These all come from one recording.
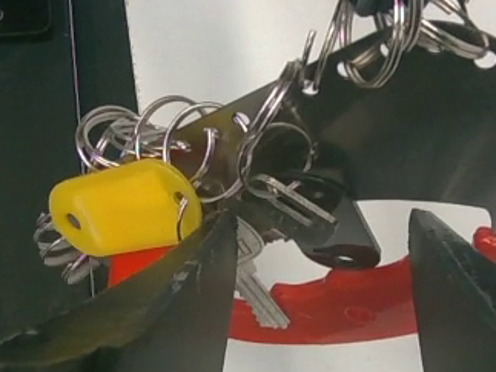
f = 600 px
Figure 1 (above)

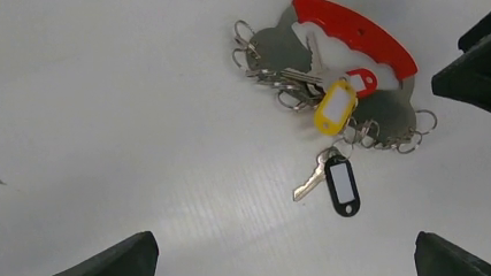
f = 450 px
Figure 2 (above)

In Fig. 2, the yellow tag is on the right.
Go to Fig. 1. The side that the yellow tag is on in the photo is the left.
